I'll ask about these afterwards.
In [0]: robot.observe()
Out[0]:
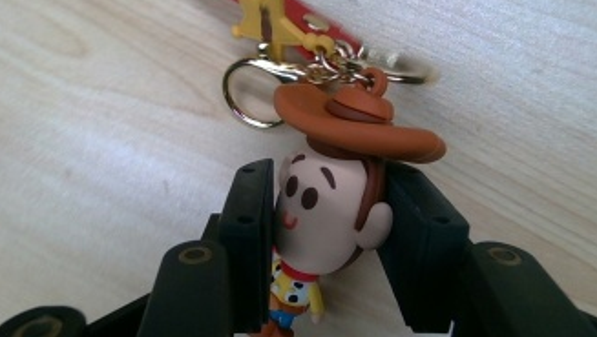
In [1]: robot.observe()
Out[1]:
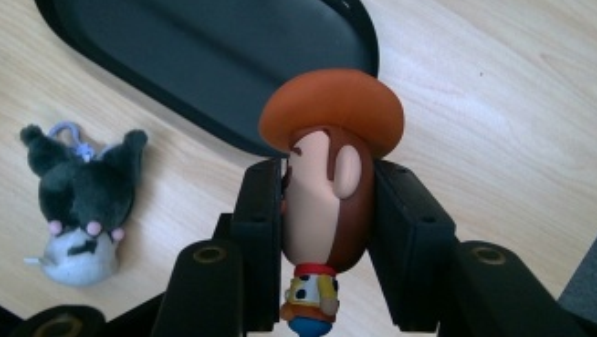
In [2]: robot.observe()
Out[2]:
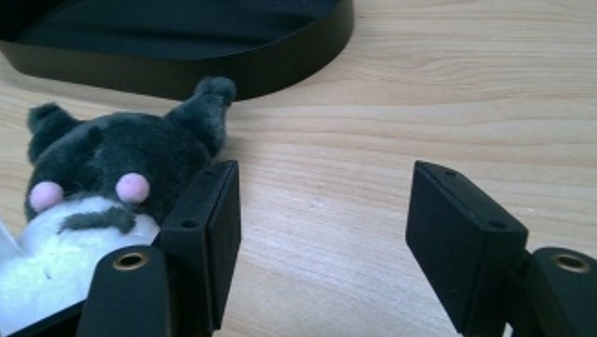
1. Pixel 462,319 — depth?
The depth is 8.0 cm.
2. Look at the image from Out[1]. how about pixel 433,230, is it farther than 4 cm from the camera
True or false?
true
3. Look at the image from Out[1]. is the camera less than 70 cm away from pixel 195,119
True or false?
true
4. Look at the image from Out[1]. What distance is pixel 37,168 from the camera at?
Estimated at 30.7 cm.
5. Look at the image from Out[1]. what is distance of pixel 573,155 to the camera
It's roughly 33.7 cm from the lens.
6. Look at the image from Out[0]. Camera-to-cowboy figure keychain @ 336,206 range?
8.5 cm.
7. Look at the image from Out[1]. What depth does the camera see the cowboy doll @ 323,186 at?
I'd say 9.5 cm.
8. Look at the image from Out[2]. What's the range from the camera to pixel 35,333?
Its depth is about 6.2 cm.
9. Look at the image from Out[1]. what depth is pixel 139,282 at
Its depth is about 34.1 cm.
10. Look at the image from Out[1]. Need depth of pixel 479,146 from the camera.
Looks like 33.7 cm.
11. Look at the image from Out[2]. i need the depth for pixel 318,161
Approximately 18.6 cm.
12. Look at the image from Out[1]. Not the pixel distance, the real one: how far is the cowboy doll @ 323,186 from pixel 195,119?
Close to 26.2 cm.
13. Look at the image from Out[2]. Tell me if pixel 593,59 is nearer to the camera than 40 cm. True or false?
true
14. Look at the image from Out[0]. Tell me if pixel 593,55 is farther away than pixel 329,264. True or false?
true
